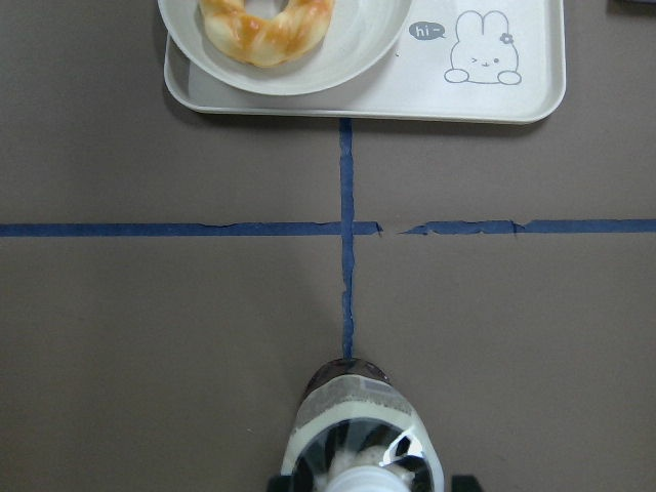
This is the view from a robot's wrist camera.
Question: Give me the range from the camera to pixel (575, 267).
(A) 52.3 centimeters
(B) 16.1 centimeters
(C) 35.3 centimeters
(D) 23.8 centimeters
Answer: (C) 35.3 centimeters

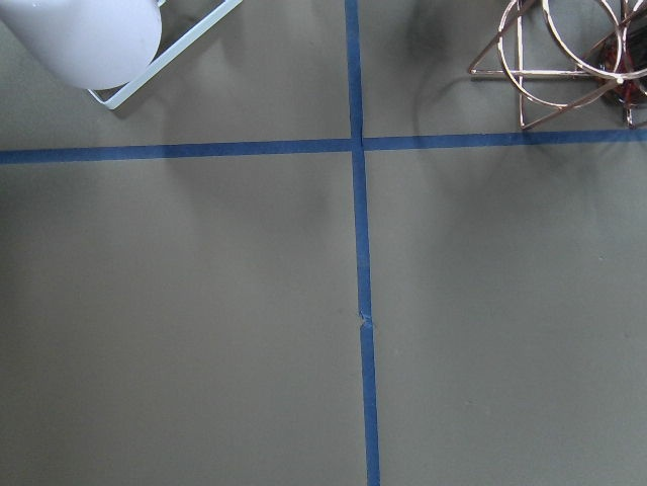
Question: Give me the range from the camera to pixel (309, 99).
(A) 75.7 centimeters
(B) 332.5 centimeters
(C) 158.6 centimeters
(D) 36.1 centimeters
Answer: (D) 36.1 centimeters

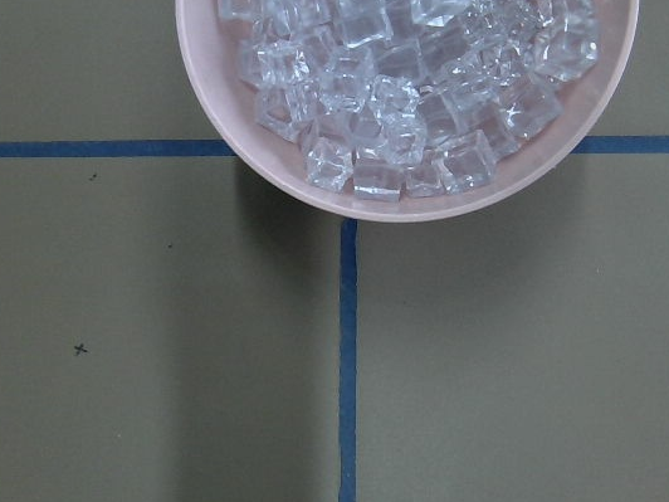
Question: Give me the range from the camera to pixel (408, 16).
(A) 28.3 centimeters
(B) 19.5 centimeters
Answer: (A) 28.3 centimeters

